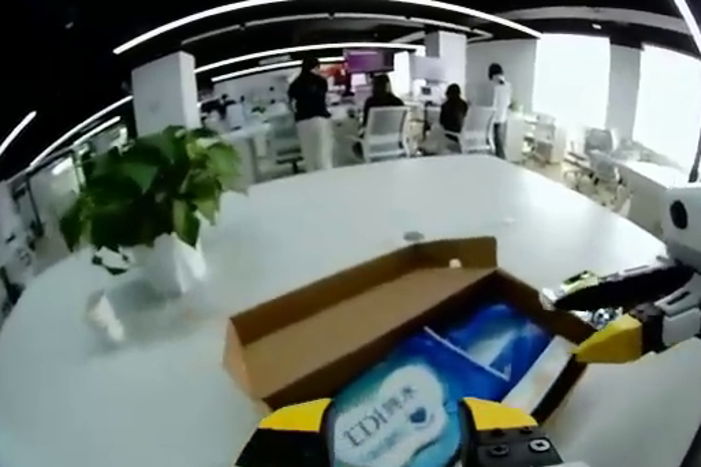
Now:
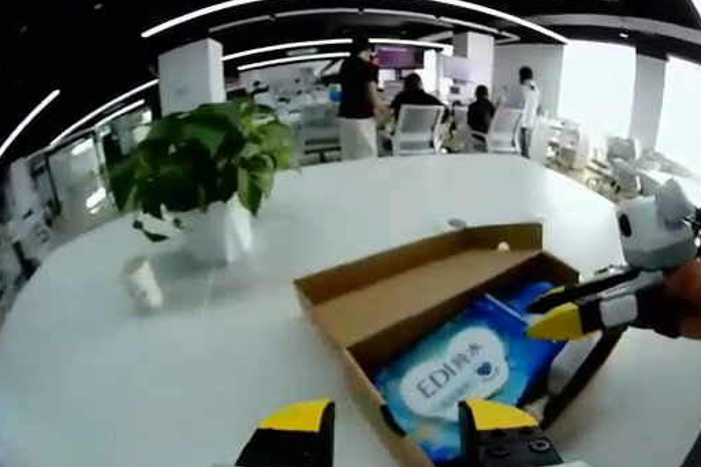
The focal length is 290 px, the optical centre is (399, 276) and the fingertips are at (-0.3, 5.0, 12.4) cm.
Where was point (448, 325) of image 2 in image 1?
[381, 365]
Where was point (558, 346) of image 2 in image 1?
[513, 382]
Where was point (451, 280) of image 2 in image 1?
[396, 307]
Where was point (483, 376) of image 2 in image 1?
[416, 423]
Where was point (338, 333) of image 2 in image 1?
[257, 382]
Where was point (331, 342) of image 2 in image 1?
[249, 391]
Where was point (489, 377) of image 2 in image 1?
[423, 425]
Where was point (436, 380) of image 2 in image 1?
[366, 427]
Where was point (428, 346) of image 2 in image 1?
[357, 389]
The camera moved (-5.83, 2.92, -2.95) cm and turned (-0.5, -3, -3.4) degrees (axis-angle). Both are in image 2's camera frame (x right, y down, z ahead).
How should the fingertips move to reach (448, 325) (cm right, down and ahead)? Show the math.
Same point in image 1: (381, 365)
Lens distortion: small
Without the rotation = (381, 365) rotated by (0.5, 3, 3.4) degrees = (391, 361)
Parallax in x = 391 − 448 = -57 px
Pixels from centre = 391 − 399 = -8 px
Depth = (focal length × move right − pixels from centre × move ahead) ÷ parallax = (290 × (-5.83) − (-8) × (-2.95)) ÷ (-57) = (-1690.7 − 23.6) ÷ (-57) = -1714.3 ÷ (-57) = 30.1 cm
Right of the camera ≈ 5.2 cm
Down from the camera ≈ 5.2 cm
From the fingertips = (right, down, depth) − fingertips = (5.2, 5.2, 30.1) − (-0.3, 5.0, 12.4) = (5.5, 0.2, 17.7) cm
Is that point where the fingertips would close? no
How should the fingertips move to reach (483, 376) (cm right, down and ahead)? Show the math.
Same point in image 1: (416, 423)
Lens distortion: too large to triangulate
Depth by eye ≈ 24.9 cm
Right of the camera ≈ 7.7 cm
Down from the camera ≈ 9.2 cm
From the fingertips = (right, down, depth) − fingertips = (7.7, 9.2, 24.9) − (-0.3, 5.0, 12.4) = (8.0, 4.2, 12.5) cm
Is that point where the fingertips would close? no
